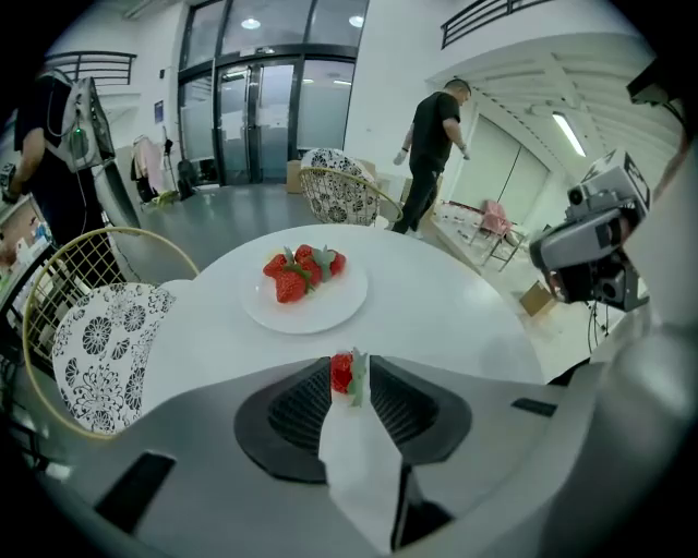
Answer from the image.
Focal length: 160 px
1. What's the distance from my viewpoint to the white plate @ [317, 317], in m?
0.157 m.
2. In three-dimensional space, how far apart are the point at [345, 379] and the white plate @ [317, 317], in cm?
6.3 cm.
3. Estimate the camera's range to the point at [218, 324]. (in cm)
13.9 cm.
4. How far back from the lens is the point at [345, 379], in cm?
11.9 cm.
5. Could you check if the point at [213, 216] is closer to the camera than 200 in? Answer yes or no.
Yes.
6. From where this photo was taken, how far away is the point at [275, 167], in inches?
108.3 in.
